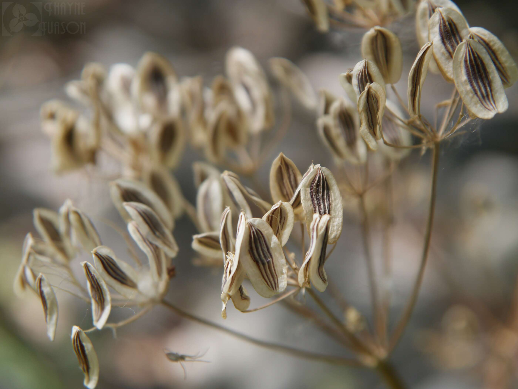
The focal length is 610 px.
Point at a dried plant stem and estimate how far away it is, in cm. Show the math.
Pixel: (424, 255)
Endpoints: (390, 351), (440, 143)
Apparent size = √((440 − 390)² + (351 − 143)²) = 214 px
True size ≈ 3.3 cm
Distance = focal length × true size ÷ apparent size = 610 × 3.3 ÷ 214 = 9.4 cm
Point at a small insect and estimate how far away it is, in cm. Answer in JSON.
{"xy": [184, 359], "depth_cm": 8.0}
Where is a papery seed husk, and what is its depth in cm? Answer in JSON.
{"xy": [262, 258], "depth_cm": 7.0}
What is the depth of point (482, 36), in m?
0.073
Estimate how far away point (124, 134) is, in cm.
10.7
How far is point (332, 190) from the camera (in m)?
0.073
